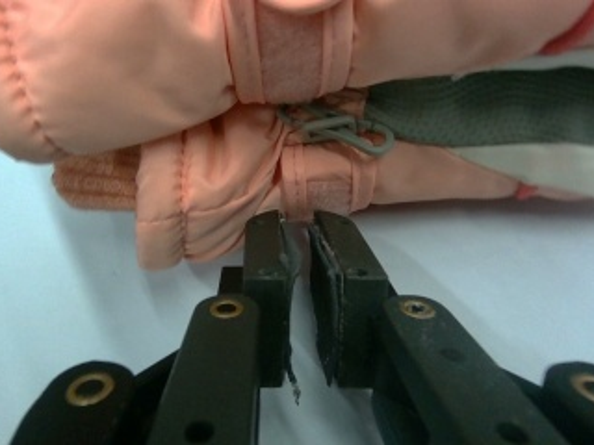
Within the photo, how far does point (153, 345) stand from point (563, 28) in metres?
0.132

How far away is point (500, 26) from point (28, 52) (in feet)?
0.340

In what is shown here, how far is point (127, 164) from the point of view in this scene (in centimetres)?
10.9

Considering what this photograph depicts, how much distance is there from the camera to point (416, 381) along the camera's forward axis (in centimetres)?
5.9

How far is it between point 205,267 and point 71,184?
47mm

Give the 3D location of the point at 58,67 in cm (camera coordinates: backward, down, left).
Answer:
(-8.3, -3.4, 5.2)

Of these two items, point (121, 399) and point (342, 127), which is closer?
point (121, 399)

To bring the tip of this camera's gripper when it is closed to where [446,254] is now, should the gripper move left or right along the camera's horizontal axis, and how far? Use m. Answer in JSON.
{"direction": "right", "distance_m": 0.046}

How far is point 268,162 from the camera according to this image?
10.1 cm

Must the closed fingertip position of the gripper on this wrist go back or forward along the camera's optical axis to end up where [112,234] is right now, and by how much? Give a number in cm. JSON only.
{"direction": "forward", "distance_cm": 2.9}

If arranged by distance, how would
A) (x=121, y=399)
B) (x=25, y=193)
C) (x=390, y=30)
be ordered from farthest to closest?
(x=25, y=193), (x=390, y=30), (x=121, y=399)

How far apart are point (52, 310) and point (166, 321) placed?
42 mm

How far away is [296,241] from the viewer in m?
0.115

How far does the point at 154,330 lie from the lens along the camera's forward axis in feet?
0.400

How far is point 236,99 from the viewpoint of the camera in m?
0.105

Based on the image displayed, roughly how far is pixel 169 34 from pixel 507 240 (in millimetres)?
110

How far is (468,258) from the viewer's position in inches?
4.91

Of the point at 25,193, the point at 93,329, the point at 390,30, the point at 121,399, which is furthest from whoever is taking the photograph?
the point at 25,193

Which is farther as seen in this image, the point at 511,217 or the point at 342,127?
the point at 511,217

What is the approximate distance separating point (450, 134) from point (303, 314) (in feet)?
0.188

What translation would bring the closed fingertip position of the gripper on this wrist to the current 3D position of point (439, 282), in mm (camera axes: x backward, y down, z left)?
(-9, 9, -42)

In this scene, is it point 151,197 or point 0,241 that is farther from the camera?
point 0,241

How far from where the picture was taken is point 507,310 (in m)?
0.115

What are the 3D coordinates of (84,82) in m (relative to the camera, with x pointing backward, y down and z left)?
(-0.085, -0.031, 0.047)

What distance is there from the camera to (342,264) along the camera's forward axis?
0.264 ft

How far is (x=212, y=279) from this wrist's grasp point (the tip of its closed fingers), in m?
0.028

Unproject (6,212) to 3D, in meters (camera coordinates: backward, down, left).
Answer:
(-0.152, -0.004, 0.117)
